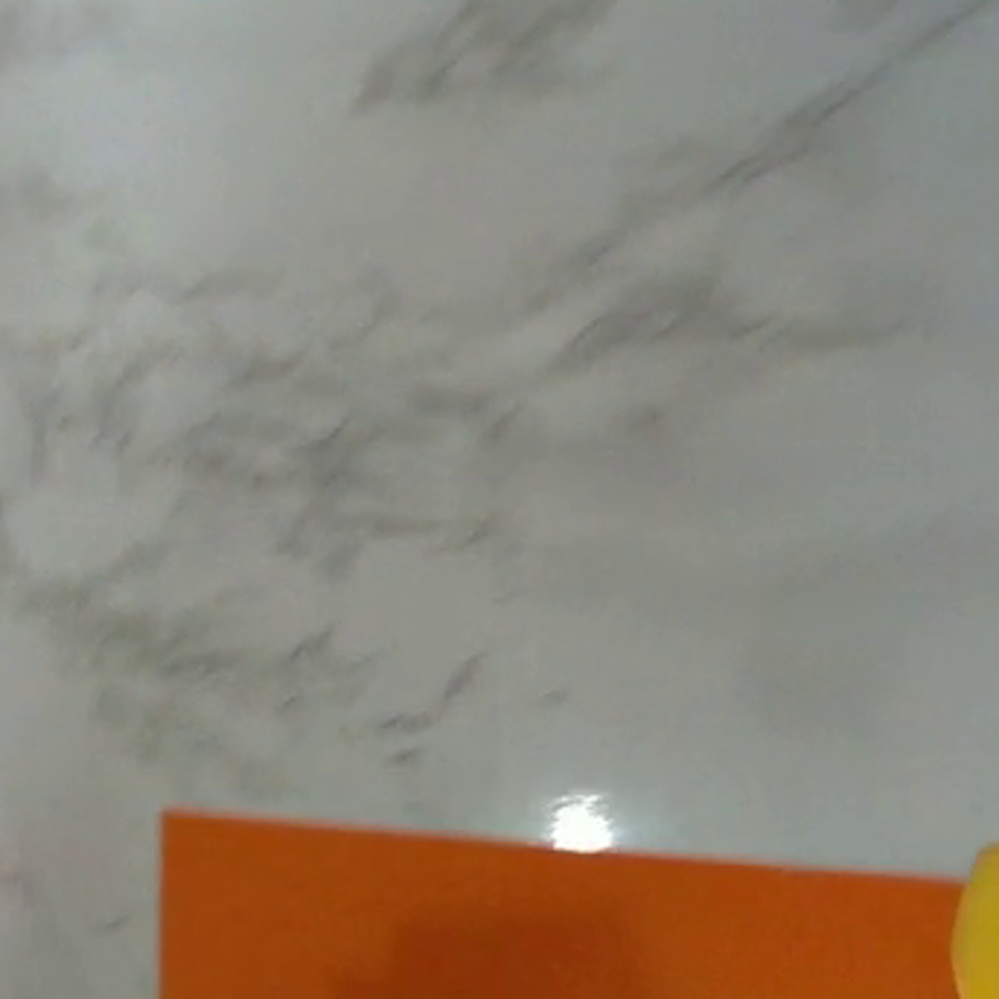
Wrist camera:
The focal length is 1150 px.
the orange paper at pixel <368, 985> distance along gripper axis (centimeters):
10.0
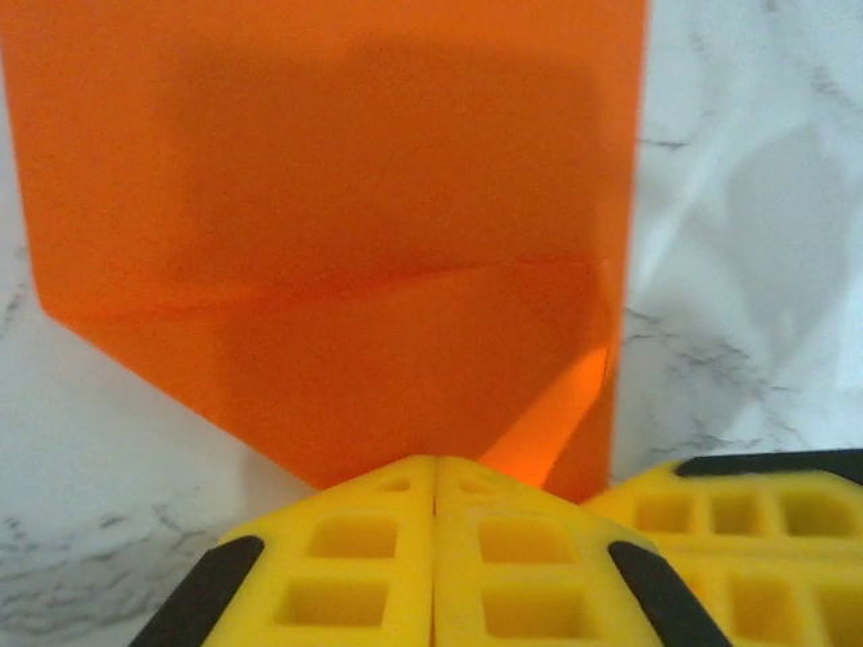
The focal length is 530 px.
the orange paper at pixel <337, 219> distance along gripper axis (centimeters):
0.8
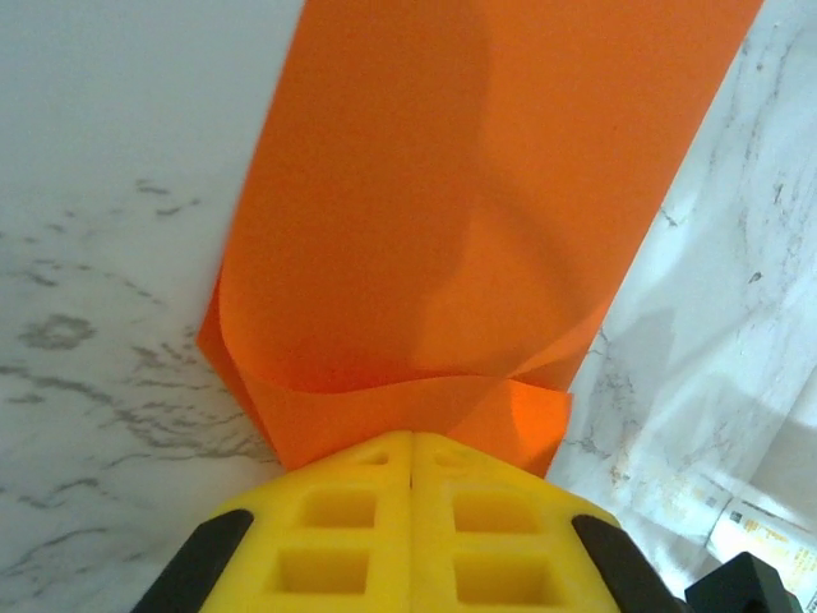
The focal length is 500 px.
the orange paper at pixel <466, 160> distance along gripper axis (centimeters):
1.1
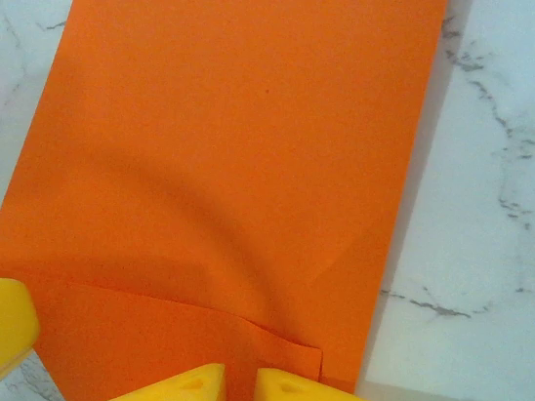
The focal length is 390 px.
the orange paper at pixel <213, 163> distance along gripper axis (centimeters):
2.3
